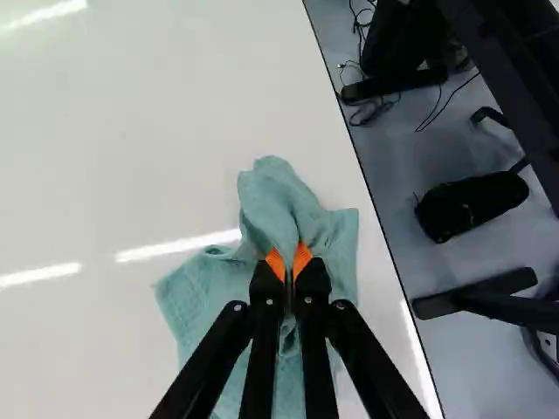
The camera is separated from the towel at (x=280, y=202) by 19.3cm.
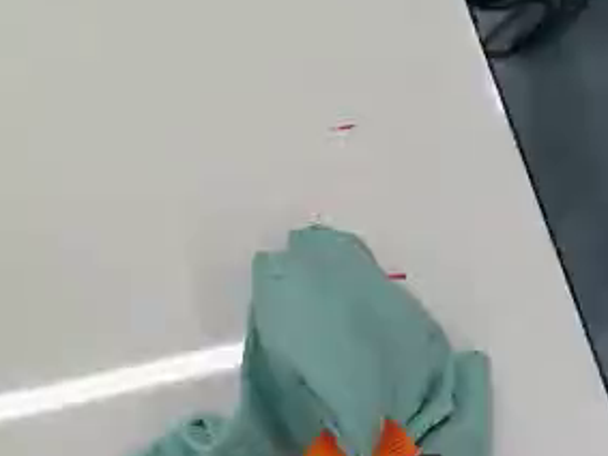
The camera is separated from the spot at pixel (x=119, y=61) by 33.8cm.
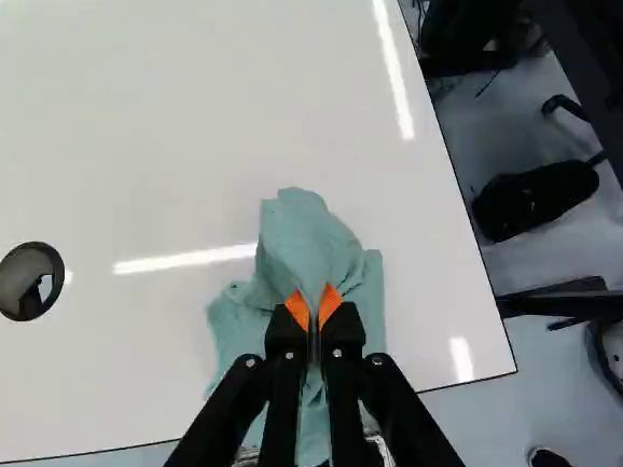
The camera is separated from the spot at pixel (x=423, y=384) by 24.1cm.
